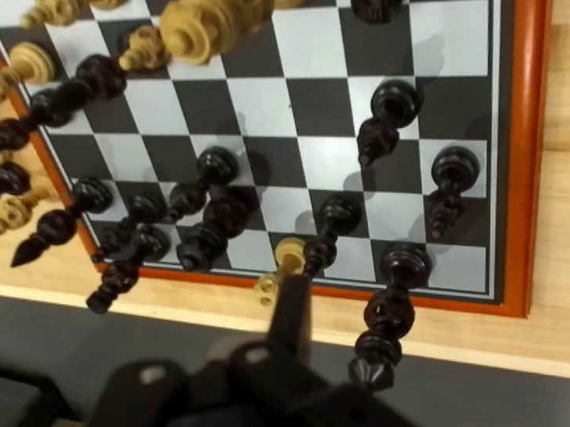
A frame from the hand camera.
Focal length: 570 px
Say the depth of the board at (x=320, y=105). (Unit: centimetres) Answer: ~34.9cm
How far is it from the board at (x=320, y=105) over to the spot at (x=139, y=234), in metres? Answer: ~0.196m
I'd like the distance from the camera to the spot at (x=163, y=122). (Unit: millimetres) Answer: ~403mm
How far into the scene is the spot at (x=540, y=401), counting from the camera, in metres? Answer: ~1.885m
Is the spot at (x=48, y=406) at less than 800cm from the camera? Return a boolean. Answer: true
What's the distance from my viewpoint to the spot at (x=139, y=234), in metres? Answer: ~0.466m
